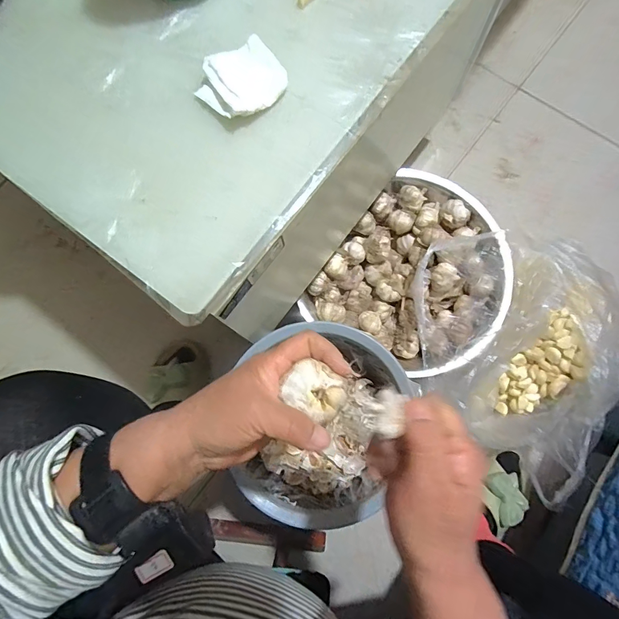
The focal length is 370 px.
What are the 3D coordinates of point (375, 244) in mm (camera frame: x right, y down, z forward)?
(118, -116, 654)

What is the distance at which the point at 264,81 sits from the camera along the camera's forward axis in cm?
34.0

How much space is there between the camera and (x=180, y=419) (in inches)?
9.51

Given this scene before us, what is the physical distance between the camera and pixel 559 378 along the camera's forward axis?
2.160ft

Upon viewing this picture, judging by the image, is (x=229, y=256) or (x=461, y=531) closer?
(x=461, y=531)

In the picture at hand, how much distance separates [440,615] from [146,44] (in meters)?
0.51

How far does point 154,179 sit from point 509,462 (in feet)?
2.28

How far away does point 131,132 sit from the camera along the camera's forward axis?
33.2 centimetres

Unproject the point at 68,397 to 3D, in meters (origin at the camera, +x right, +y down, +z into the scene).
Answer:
(-0.211, 0.077, 0.323)

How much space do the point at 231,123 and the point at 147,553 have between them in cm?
34.9

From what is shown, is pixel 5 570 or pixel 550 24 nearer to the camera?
pixel 5 570

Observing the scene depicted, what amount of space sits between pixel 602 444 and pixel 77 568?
73.5 cm

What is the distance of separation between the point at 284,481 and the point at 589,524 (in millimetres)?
399

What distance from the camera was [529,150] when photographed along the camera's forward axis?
0.82 m

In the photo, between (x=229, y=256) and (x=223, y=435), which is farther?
(x=229, y=256)

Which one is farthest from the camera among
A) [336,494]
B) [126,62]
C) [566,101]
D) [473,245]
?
[566,101]

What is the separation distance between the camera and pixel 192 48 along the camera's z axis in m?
0.36

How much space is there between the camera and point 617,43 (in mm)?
840

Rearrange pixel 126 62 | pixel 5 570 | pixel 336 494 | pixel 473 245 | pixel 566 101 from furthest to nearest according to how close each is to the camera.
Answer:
pixel 566 101 → pixel 473 245 → pixel 336 494 → pixel 126 62 → pixel 5 570

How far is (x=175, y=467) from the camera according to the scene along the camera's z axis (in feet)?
0.80

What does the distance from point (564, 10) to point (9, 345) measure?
144.1 cm

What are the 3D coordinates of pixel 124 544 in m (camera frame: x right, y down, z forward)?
(-0.124, 0.158, 0.247)

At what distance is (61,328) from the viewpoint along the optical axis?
0.81 meters
